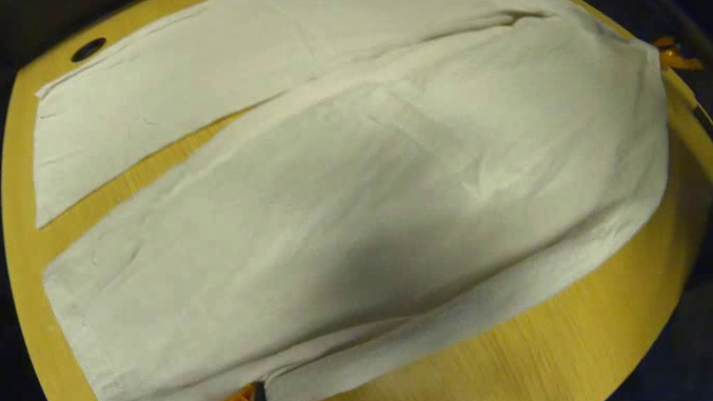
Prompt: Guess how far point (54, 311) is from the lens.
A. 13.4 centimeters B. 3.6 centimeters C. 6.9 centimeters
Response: A.

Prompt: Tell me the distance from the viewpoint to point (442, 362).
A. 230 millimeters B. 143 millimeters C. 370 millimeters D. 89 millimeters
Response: B.

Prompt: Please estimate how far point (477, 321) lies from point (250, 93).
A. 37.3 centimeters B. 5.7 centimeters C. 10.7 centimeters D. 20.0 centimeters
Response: D.

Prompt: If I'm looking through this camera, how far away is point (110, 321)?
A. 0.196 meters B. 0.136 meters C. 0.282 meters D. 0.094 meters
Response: B.

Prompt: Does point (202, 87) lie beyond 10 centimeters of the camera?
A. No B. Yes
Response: B.

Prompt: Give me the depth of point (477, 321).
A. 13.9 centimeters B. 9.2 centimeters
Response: A.

